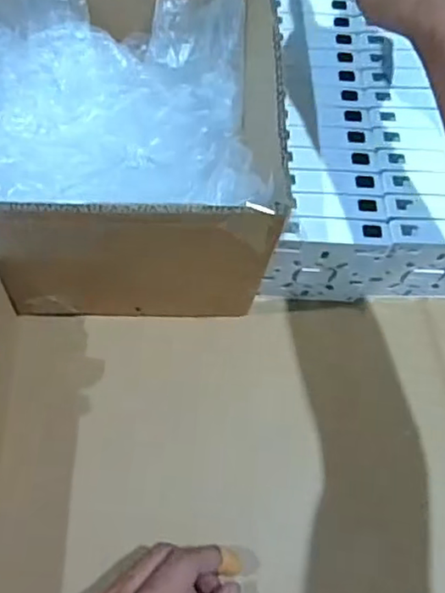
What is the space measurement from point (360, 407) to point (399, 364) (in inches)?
2.03

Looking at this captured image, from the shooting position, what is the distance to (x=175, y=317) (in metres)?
0.47

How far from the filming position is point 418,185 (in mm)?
456

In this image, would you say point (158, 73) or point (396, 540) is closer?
point (396, 540)

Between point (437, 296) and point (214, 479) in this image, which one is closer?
point (214, 479)

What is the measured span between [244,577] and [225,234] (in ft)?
0.75

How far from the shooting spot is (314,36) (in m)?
0.51

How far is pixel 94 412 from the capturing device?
42.9 cm

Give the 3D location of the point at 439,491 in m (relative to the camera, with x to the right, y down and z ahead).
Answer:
(0.153, 0.141, 0.436)

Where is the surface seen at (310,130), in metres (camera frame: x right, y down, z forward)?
(0.067, -0.130, 0.468)

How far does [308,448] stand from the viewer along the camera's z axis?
0.44 meters

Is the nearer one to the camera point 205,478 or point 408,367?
point 205,478

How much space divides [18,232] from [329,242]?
0.712 feet

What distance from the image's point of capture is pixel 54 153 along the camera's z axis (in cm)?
46.2

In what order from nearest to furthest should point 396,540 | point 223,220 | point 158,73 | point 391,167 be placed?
point 223,220 → point 396,540 → point 391,167 → point 158,73

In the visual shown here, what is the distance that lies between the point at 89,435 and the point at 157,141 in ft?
0.77

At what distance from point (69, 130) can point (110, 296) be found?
0.15m

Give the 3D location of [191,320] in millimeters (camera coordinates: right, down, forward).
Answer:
(-27, 20, 477)

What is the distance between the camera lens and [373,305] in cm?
50.3

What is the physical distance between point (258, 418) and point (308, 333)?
0.08m

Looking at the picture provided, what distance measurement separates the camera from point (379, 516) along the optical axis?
41.9 centimetres

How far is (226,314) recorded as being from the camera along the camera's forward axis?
47.1 cm

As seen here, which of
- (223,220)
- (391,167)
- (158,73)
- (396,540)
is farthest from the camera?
(158,73)
